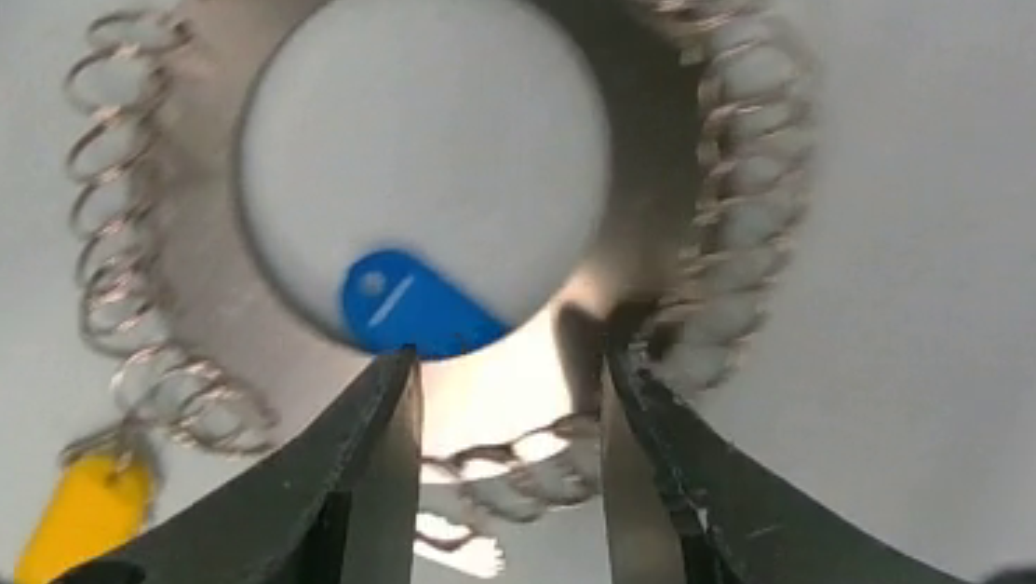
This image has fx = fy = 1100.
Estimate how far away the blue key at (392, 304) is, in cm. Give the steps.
True size ≈ 3.2 cm
Edge pixels: (349, 270), (456, 355)
Size in the image = sqrt((456 - 349)^2 + (355 - 270)^2) = 137 px
Depth = focal length * true size / size in the image = 1100 * 3.2 / 137 = 25.7 cm
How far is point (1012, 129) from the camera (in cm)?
23.0
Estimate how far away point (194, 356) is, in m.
0.261
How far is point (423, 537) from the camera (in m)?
0.250
